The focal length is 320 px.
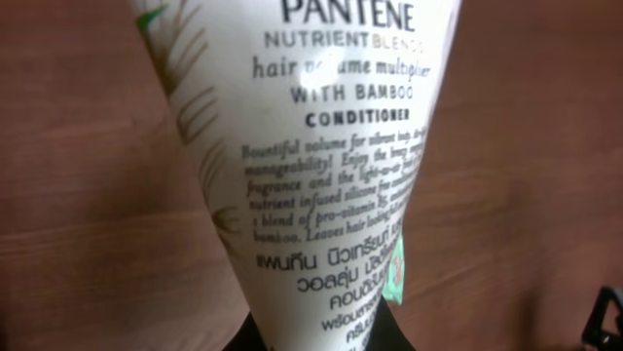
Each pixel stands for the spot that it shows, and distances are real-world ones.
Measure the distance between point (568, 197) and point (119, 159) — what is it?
785 mm

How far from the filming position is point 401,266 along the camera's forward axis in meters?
0.49

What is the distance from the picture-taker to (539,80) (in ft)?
2.03

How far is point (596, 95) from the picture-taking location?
665mm

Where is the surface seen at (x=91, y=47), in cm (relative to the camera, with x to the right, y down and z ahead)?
(-27.6, -16.0, 39.0)

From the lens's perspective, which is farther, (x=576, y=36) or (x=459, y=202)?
(x=576, y=36)

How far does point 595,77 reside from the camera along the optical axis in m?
0.67

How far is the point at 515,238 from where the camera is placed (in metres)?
0.57

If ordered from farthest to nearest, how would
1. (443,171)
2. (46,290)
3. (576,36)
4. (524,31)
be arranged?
(576,36)
(524,31)
(443,171)
(46,290)

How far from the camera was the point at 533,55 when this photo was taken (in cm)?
61.7

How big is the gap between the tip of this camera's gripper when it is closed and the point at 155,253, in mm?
366

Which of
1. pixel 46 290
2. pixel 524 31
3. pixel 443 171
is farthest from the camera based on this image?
pixel 524 31

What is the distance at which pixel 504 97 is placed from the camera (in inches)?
23.12

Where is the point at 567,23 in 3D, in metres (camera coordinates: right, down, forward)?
(0.530, -0.316, 0.651)

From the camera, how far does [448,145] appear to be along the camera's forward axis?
1.778 feet

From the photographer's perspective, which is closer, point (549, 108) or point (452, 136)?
point (452, 136)

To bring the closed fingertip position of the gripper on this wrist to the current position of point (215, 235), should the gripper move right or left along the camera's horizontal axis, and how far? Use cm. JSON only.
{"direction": "left", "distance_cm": 12.8}

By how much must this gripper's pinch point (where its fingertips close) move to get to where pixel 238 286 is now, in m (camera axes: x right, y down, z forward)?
(-0.099, 0.114, 0.329)

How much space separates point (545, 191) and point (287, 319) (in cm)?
70.8

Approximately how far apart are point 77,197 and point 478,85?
64.4 cm

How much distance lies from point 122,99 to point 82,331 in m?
0.28

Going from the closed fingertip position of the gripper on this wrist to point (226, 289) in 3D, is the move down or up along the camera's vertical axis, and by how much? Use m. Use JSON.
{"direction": "down", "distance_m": 0.117}

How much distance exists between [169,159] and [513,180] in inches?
22.99

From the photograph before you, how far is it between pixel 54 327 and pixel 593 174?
0.94 meters

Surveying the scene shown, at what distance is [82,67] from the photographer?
15.17 inches

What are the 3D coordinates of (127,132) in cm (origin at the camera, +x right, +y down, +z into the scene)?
(-23.4, -5.5, 39.6)

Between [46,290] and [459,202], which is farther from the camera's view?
[459,202]
